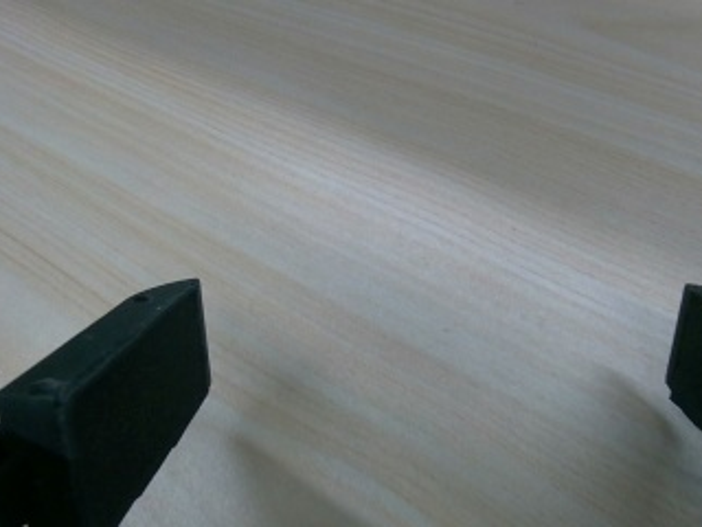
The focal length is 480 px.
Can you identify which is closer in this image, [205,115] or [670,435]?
[670,435]

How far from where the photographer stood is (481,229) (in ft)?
0.42

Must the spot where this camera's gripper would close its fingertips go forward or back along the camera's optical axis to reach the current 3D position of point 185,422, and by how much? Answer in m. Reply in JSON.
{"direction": "back", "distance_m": 0.029}

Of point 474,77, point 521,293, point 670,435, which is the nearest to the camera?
point 670,435

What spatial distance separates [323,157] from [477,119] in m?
0.05

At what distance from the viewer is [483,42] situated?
0.17 metres

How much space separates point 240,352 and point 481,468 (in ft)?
0.20

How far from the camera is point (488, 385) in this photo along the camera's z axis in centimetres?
10.6

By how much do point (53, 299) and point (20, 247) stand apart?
0.02 meters

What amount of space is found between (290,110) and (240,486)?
113 mm

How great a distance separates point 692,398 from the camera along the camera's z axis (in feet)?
0.26

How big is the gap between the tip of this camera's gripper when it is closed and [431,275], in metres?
0.01

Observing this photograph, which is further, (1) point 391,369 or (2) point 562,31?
(2) point 562,31

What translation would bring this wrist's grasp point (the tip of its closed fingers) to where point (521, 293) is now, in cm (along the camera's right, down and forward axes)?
(2.4, -0.1, 0.5)

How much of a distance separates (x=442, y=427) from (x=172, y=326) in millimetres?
60

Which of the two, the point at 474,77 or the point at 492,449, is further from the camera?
the point at 474,77

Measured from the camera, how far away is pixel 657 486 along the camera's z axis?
9.1cm

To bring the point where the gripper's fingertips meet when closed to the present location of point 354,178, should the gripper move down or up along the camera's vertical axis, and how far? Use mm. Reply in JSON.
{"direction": "up", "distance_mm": 34}

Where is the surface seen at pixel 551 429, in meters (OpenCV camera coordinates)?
(0.043, 0.036, 0.099)

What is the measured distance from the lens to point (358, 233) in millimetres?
131

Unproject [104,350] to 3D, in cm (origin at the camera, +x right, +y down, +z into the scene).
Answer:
(-3.2, 1.1, 6.6)

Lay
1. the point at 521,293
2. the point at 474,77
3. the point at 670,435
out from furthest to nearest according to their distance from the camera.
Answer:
1. the point at 474,77
2. the point at 521,293
3. the point at 670,435

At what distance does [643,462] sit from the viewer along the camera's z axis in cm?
9.3

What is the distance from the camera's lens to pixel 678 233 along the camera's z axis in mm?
119

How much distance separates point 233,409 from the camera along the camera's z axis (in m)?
0.11

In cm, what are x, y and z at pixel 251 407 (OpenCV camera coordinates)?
(-2.2, 3.3, 11.0)

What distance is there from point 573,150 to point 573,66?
38 millimetres
